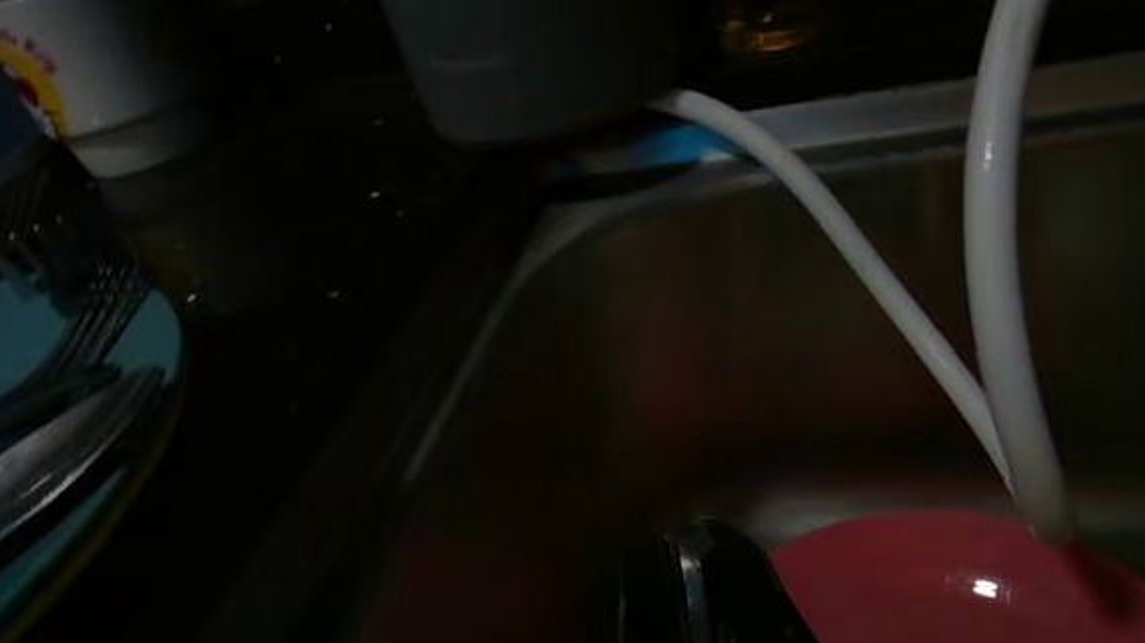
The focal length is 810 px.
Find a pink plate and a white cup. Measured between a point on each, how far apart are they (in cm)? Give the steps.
Pink plate: at (960, 592), depth ≈ 34.0 cm
White cup: at (84, 42), depth ≈ 36.7 cm
Difference across the image ≈ 45.9 cm
Depth difference = 36.7 - 34.0 = 2.7 cm
Total distance = √(difference across the image² + depth difference²) = √(45.9² + 2.7²) = 46.0 cm
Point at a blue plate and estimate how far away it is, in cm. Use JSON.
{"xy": [22, 326], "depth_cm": 22.8}
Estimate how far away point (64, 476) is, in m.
0.15
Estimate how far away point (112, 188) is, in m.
0.40
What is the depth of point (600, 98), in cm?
30.1
